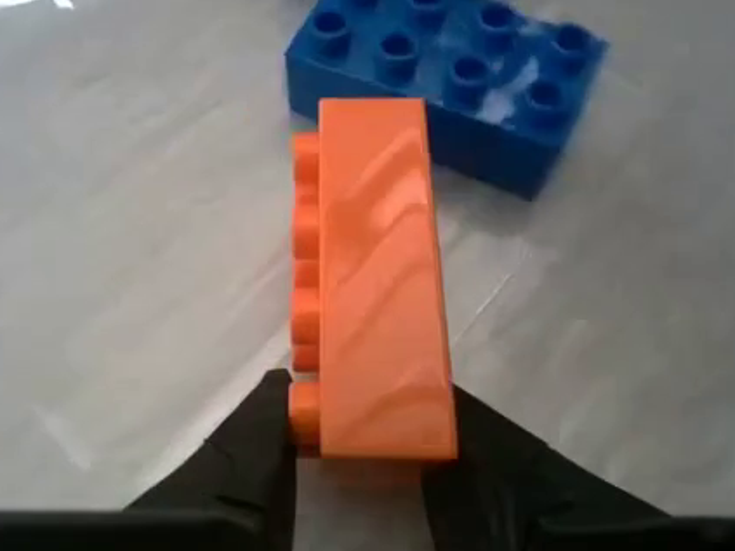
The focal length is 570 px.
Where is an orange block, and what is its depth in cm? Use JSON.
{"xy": [372, 411], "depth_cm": 7.9}
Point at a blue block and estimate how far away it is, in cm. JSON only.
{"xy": [433, 44], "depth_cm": 12.3}
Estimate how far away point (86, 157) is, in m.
0.145
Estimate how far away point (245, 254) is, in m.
0.132
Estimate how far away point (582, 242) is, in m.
0.129
